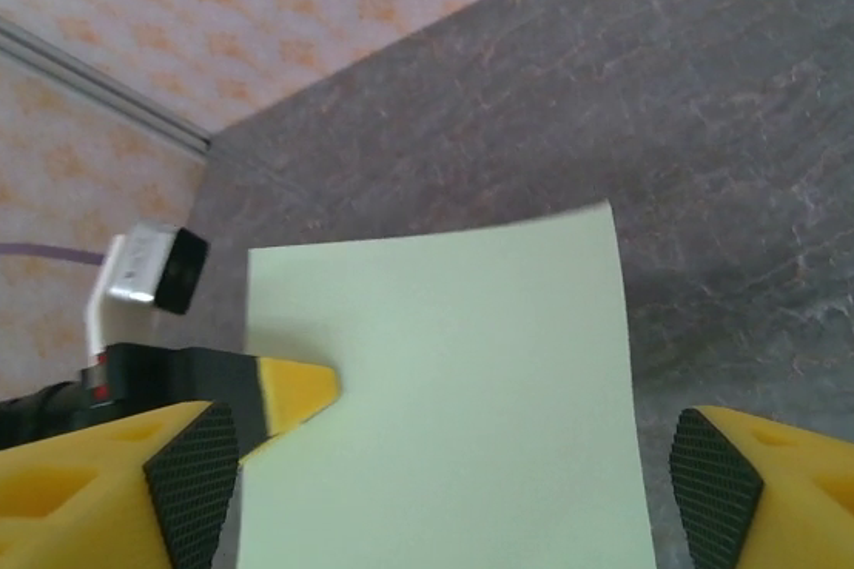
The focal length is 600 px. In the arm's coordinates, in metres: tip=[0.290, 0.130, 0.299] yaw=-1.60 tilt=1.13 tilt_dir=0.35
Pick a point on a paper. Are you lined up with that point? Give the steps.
Paper: at (474, 451)
Going straight down, the gripper lands at: (826, 521)
Offset right in the image ≈ -0.104 m
Offset up in the image ≈ 0.025 m
Image right, in the arm's axes = (cos(yaw), sin(yaw)) = (cos(-1.60), sin(-1.60)) = (-0.029, -1.000)
Image up, in the arm's axes = (-sin(yaw), cos(yaw)) = (1.000, -0.029)
Move = offset right × image right + offset up × image up = -0.104 × (-0.029, -1.000) + 0.025 × (1.000, -0.029) = (0.028, 0.103) m
New position = tip + move = (0.290, 0.130) + (0.028, 0.103) = (0.318, 0.233) m
Length of the move = √(0.028² + 0.103²) = 0.107 m
Lined up (within 0.02 m)? 0.107 ≥ 0.02, so no
